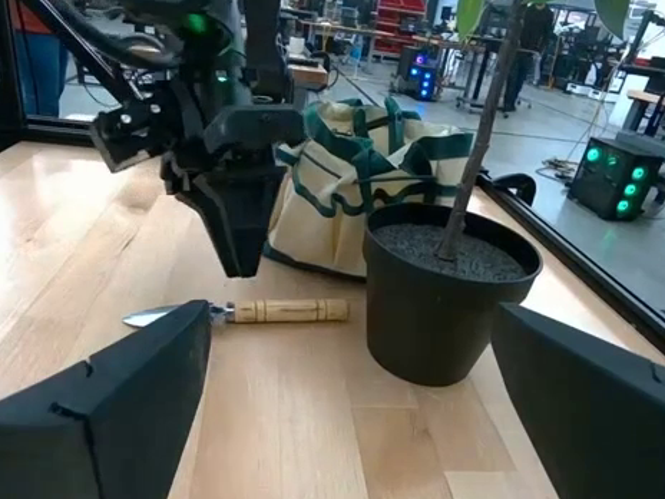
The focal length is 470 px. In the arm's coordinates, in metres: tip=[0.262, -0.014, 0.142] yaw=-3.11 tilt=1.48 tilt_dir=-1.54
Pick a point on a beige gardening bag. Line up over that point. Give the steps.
Beige gardening bag: at (344, 159)
Going straight down, the gripper lands: below the image
Error right in the image ≈ 0.017 m
Error up in the image ≈ 0.278 m
Image right, in the arm's axes = (cos(yaw), sin(yaw)) = (cos(-3.11), sin(-3.11)) = (-1.000, -0.032)
Image up, in the arm's axes = (-sin(yaw), cos(yaw)) = (0.032, -1.000)
Move = error right × image right + error up × image up = 0.017 × (-1.000, -0.032) + 0.278 × (0.032, -1.000) = (-0.008, -0.279) m
Target = tip + move = (0.262, -0.014) + (-0.008, -0.279) = (0.254, -0.293) m
Length of the move = √((-0.008)² + (-0.279)²) = 0.279 m
Lined up to begin with (within 0.02 m)? 0.279 ≥ 0.02, so no
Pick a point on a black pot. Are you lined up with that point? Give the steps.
Black pot: at (445, 298)
Going straight down, the gripper lands: below the image
Error right in the image ≈ 0.076 m
Error up in the image ≈ 0.147 m
Image right, in the arm's axes = (cos(yaw), sin(yaw)) = (cos(-3.11), sin(-3.11)) = (-1.000, -0.032)
Image up, in the arm's axes = (-sin(yaw), cos(yaw)) = (0.032, -1.000)
Move = error right × image right + error up × image up = 0.076 × (-1.000, -0.032) + 0.147 × (0.032, -1.000) = (-0.071, -0.149) m
Target = tip + move = (0.262, -0.014) + (-0.071, -0.149) = (0.191, -0.163) m
Length of the move = √((-0.071)² + (-0.149)²) = 0.165 m
Lined up (within 0.02 m)? 0.165 ≥ 0.02, so no
